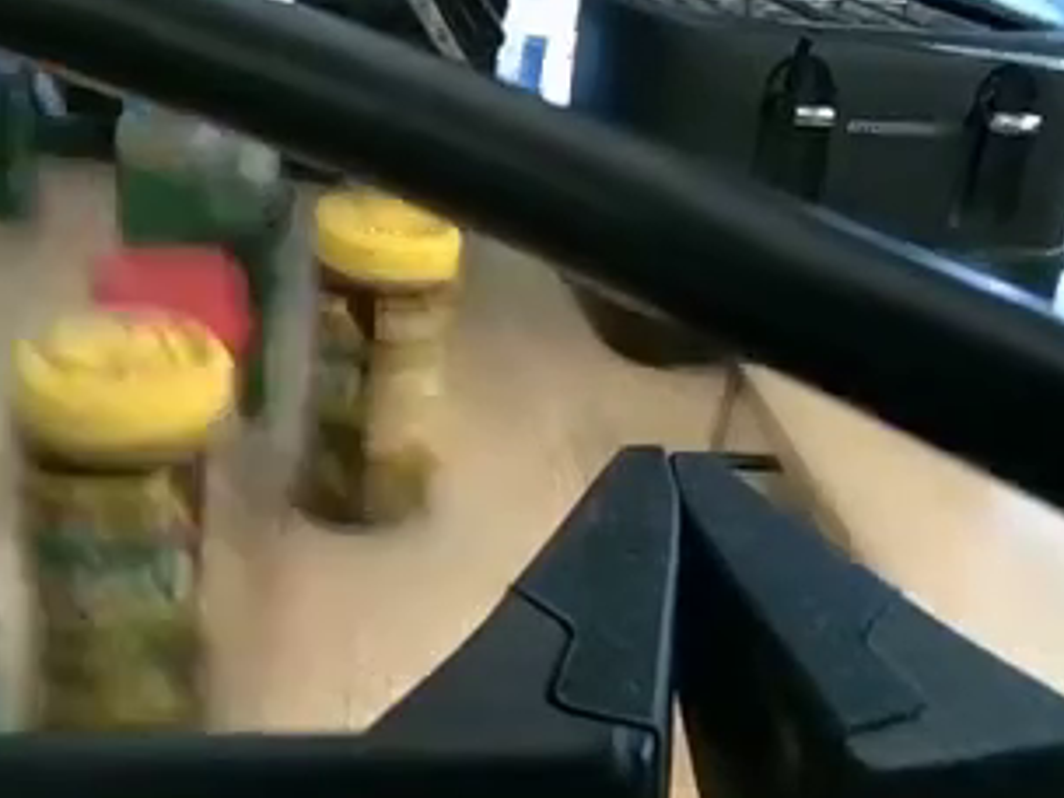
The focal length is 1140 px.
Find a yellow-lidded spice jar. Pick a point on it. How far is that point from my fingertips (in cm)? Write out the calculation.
Where the fingertips would meet: at (669, 497), depth ≈ 10.9 cm
Yellow-lidded spice jar: at (127, 372), depth ≈ 24.8 cm
Ahead = object depth - fingertip depth = 24.8 - 10.9 = 13.9 cm
Right of the fingertips ≈ -10.5 cm
Down from the fingertips ≈ -0.3 cm
Straight-line distance = √(ahead² + right² + down²) = √(13.9² + (-10.5)² + (-0.3)²) = 17.4 cm
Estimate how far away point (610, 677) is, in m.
0.063
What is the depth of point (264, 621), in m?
0.343
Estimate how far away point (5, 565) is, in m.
0.347
